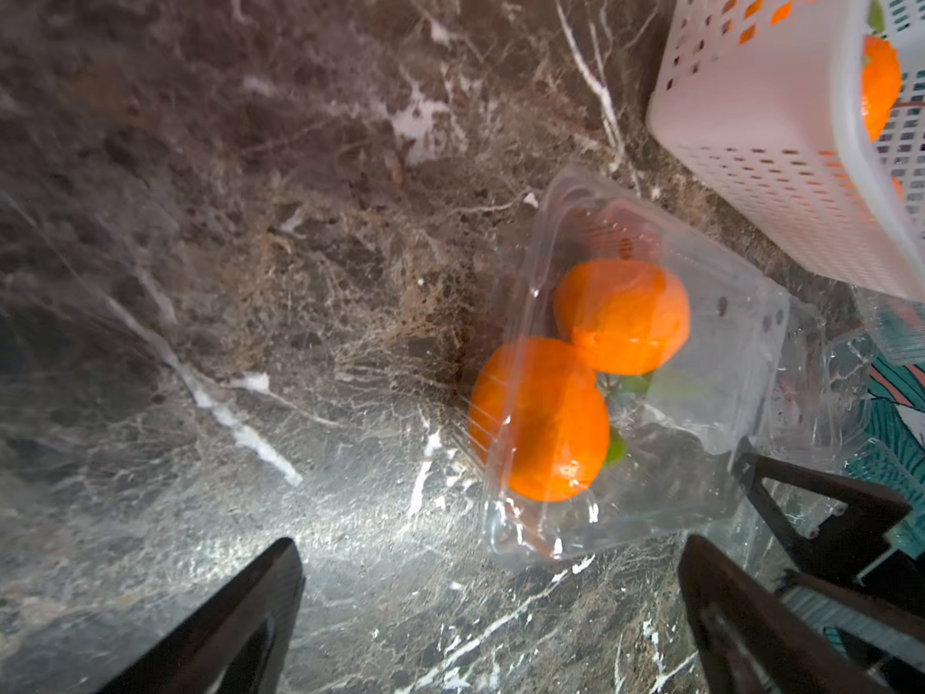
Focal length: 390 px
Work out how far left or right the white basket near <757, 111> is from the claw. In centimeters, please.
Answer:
right 11.5 cm
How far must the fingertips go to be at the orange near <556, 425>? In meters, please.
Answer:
0.063 m
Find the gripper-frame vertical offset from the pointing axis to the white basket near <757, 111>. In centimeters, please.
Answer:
up 9.3 cm
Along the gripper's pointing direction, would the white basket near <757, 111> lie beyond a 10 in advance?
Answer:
no
